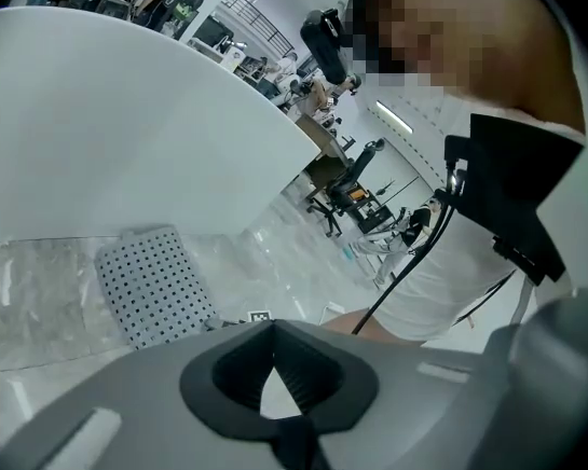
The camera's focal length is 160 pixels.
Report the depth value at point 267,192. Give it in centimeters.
67.7 centimeters
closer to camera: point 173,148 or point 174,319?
point 173,148
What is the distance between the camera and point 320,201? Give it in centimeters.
231.6 centimeters
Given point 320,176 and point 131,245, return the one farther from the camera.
point 320,176
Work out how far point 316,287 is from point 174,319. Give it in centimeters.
88.1 centimeters
